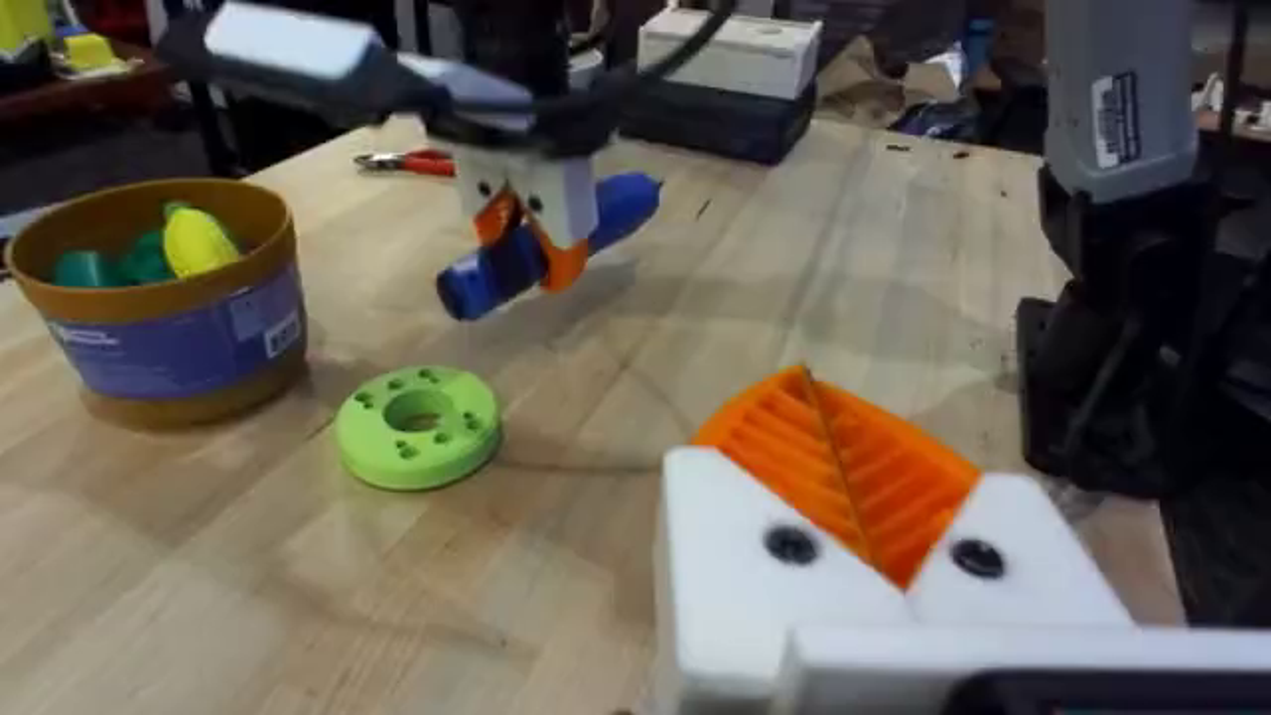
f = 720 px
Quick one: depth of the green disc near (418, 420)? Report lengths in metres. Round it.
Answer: 0.42 m
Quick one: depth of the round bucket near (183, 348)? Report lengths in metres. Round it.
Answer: 0.37 m
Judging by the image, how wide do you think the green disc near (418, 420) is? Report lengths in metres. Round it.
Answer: 0.08 m
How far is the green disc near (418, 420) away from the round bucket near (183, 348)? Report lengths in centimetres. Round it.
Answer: 12 cm
